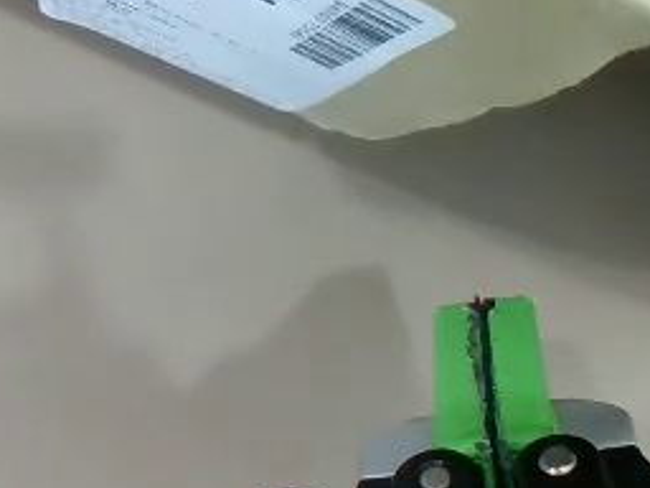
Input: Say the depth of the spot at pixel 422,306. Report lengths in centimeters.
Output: ~20.9 centimeters.
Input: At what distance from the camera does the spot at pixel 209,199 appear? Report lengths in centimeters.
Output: ~19.2 centimeters.
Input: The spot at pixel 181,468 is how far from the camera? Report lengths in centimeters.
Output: ~19.2 centimeters.
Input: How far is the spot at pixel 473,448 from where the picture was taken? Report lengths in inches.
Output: ~4.9 inches.
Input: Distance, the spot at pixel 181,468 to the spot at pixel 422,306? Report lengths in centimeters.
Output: ~6.5 centimeters.
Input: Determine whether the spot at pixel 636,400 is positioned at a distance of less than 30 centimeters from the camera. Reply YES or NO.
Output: YES.
